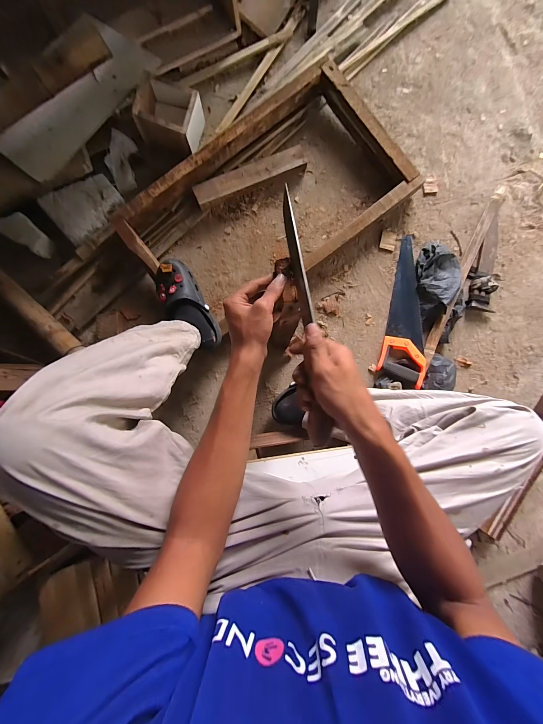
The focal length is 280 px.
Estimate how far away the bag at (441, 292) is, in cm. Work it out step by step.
Edge pixels: (436, 242), (443, 341)
Real span ~ 28.0 cm
Span in the image = sqrt((443 - 436)**2 + (341 - 242)**2) = 99 px
Depth = focal length * real span / span in the image = 280 * 28.0 / 99 = 79.2 cm
